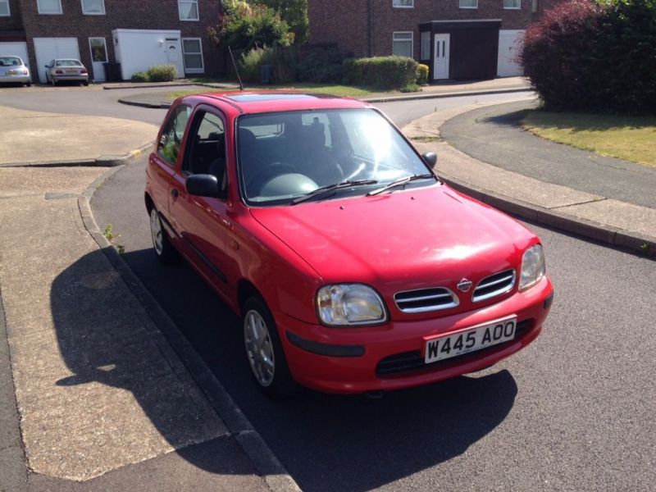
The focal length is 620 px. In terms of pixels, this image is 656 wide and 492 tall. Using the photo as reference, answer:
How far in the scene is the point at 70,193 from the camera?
29.8 feet

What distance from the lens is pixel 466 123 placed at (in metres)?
15.7

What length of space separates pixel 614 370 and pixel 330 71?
29.6 meters

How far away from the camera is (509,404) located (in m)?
3.68

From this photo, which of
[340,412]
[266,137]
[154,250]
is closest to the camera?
[340,412]

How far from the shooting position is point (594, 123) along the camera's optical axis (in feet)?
47.8

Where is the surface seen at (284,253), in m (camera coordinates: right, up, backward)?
(-0.24, -0.04, -3.46)

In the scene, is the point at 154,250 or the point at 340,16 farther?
the point at 340,16

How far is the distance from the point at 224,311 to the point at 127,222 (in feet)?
11.0

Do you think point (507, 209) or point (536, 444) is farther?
point (507, 209)

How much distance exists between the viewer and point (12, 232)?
22.9ft

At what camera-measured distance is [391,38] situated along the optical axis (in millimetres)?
35031

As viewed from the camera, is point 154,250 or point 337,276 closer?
point 337,276

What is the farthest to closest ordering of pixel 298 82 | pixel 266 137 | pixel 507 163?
pixel 298 82 > pixel 507 163 > pixel 266 137

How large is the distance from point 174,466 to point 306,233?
1452mm

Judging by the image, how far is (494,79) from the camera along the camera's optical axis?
36781 millimetres

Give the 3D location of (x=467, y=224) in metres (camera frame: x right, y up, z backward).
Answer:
(0.86, 0.13, -3.84)

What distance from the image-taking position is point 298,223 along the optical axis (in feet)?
12.5

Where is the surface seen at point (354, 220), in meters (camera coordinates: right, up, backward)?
(0.16, 0.16, -3.83)

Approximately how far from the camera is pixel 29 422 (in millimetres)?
3424

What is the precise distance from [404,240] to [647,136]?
1107 centimetres

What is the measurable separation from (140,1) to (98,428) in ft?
137

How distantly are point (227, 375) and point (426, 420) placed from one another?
1353 mm
